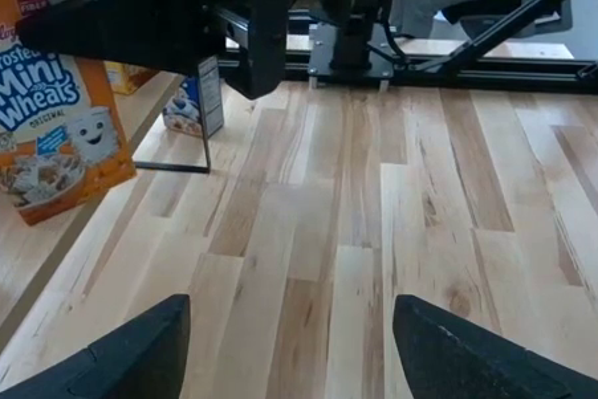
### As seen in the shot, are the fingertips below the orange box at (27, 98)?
Yes.

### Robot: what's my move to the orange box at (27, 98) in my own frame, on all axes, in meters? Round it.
Left by 0.12 m; up by 0.05 m; forward by 0.12 m.

